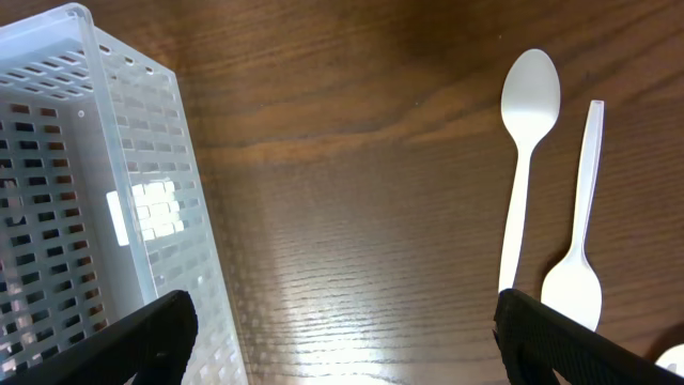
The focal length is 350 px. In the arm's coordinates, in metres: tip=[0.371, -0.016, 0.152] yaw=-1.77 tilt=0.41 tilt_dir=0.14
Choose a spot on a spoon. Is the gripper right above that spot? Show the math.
Spoon: at (530, 95)
Going straight down, the gripper lands at: (371, 229)
Offset right in the picture ~ 0.106 m
Offset up in the picture ~ 0.094 m
Picture right, in the arm's axes = (cos(yaw), sin(yaw)) = (cos(-1.77), sin(-1.77)) = (-0.198, -0.980)
Picture up, in the arm's axes = (-sin(yaw), cos(yaw)) = (0.980, -0.198)
Move = offset right * picture right + offset up * picture up = 0.106 * (-0.198, -0.980) + 0.094 * (0.980, -0.198) = (0.071, -0.122) m
Goal = tip + move = (0.371, -0.016) + (0.071, -0.122) = (0.442, -0.138) m
Length of the move = sqrt(0.071**2 + (-0.122)**2) = 0.141 m
Lined up (within 0.02 m)? 0.141 >= 0.02, so no
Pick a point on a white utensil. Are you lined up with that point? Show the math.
White utensil: at (571, 289)
Going straight down, the gripper lands at: (371, 229)
Offset right in the picture ~ 0.136 m
Offset up in the picture ~ -0.035 m
Picture right, in the arm's axes = (cos(yaw), sin(yaw)) = (cos(-1.77), sin(-1.77)) = (-0.198, -0.980)
Picture up, in the arm's axes = (-sin(yaw), cos(yaw)) = (0.980, -0.198)
Move = offset right * picture right + offset up * picture up = 0.136 * (-0.198, -0.980) + (-0.035) * (0.980, -0.198) = (-0.061, -0.126) m
Goal = tip + move = (0.371, -0.016) + (-0.061, -0.126) = (0.310, -0.142) m
Length of the move = sqrt((-0.061)**2 + (-0.126)**2) = 0.140 m
Lined up (within 0.02 m)? 0.140 >= 0.02, so no
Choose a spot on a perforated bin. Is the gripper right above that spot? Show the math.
Perforated bin: at (108, 244)
Going straight down, the gripper lands at: (371, 229)
Offset right in the picture ~ -0.217 m
Offset up in the picture ~ -0.019 m
Picture right, in the arm's axes = (cos(yaw), sin(yaw)) = (cos(-1.77), sin(-1.77)) = (-0.198, -0.980)
Picture up, in the arm's axes = (-sin(yaw), cos(yaw)) = (0.980, -0.198)
Move = offset right * picture right + offset up * picture up = -0.217 * (-0.198, -0.980) + (-0.019) * (0.980, -0.198) = (0.024, 0.216) m
Goal = tip + move = (0.371, -0.016) + (0.024, 0.216) = (0.395, 0.200) m
Length of the move = sqrt(0.024**2 + 0.216**2) = 0.217 m
Lined up (within 0.02 m)? 0.217 >= 0.02, so no
